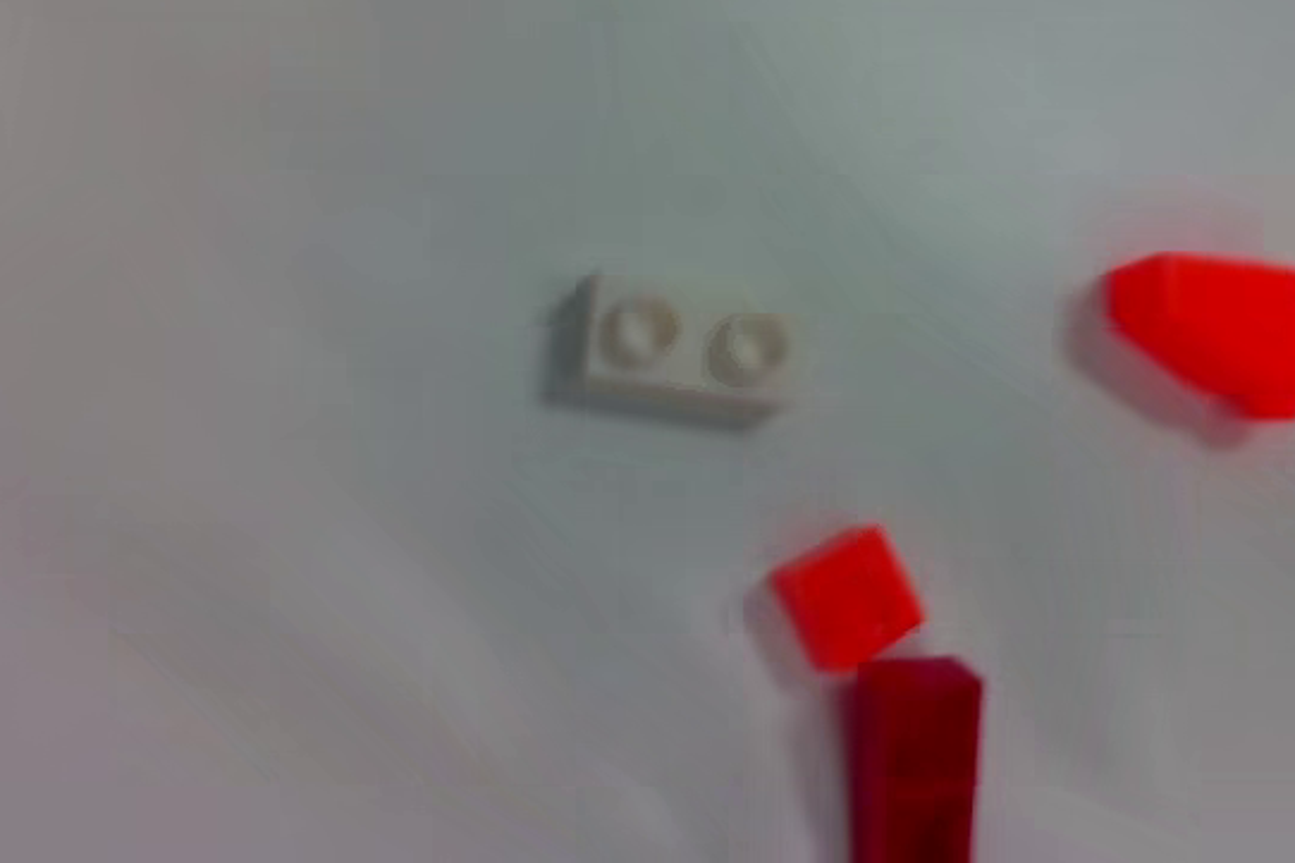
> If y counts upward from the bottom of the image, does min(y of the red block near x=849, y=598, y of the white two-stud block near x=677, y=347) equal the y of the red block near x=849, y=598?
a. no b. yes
b.
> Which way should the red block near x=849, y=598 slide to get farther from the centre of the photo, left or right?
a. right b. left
a.
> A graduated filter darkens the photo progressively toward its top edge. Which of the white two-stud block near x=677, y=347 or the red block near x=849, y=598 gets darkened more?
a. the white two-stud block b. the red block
a.
